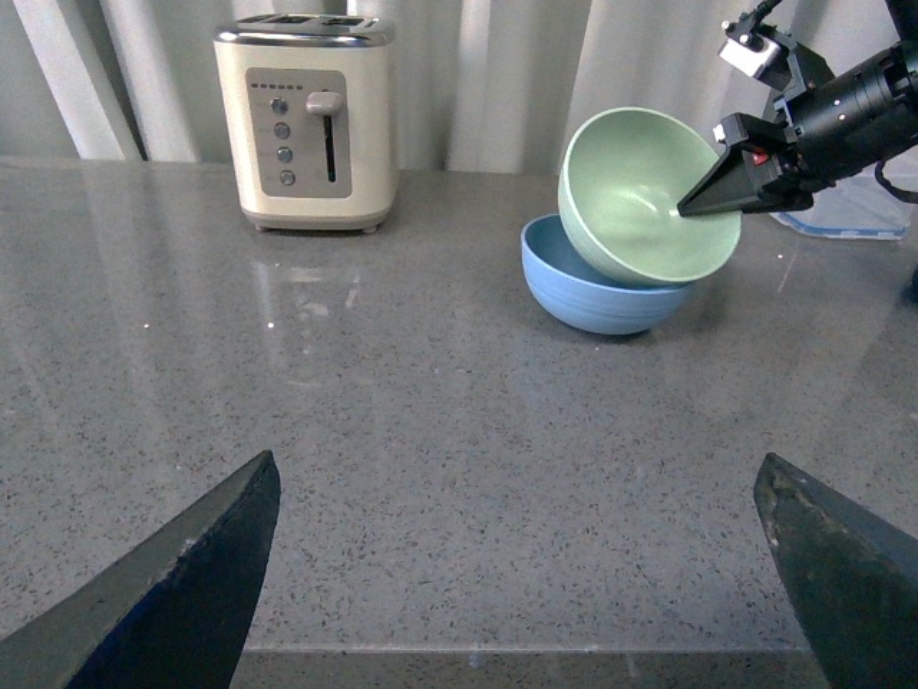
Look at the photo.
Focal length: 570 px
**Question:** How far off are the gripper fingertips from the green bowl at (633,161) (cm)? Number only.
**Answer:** 40.6

